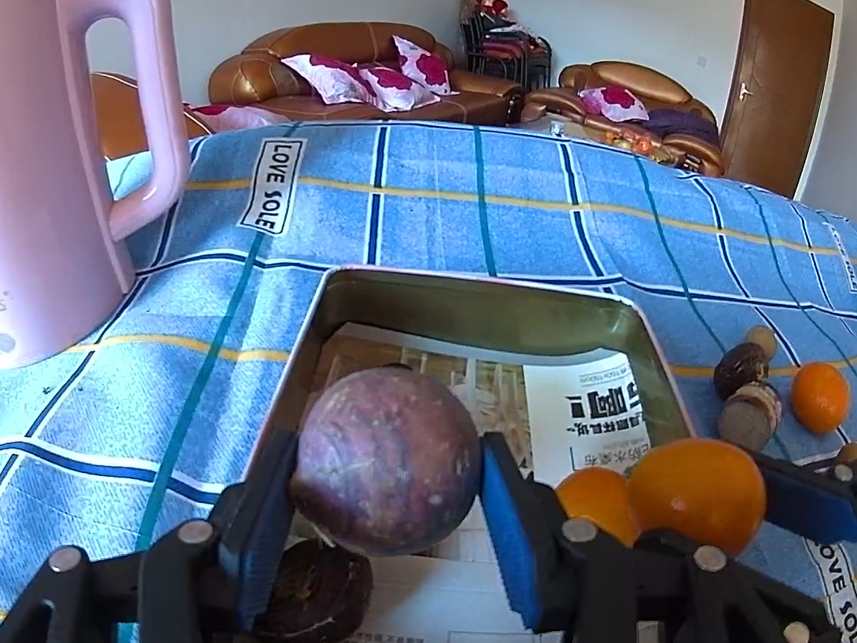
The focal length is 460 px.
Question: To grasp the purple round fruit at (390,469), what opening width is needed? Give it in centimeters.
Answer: Just about 4.4 cm.

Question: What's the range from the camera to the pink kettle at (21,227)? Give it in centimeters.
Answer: That's 17.9 cm.

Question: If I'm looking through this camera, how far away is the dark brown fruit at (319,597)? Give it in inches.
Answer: Maybe 4.4 in.

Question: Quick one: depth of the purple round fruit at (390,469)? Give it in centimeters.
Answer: Roughly 9.6 cm.

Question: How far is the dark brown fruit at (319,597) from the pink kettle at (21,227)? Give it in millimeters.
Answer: Estimated: 227 mm.

